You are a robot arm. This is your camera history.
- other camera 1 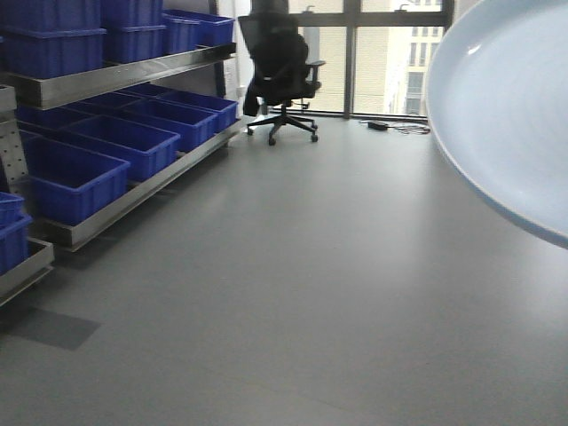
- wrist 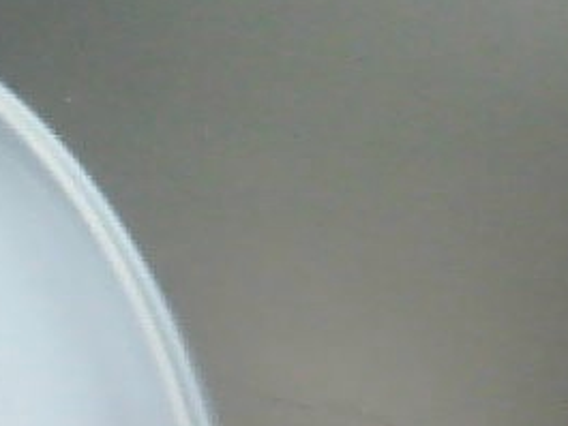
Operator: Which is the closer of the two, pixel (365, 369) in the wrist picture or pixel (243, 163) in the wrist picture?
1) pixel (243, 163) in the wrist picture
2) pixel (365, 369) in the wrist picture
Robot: 2
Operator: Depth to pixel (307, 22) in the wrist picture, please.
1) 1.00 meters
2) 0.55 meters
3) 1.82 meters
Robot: 3
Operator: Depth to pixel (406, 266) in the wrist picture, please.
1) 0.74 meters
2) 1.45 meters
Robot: 2
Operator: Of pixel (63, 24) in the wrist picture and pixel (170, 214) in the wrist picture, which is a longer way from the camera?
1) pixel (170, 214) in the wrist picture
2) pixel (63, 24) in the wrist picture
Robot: 2
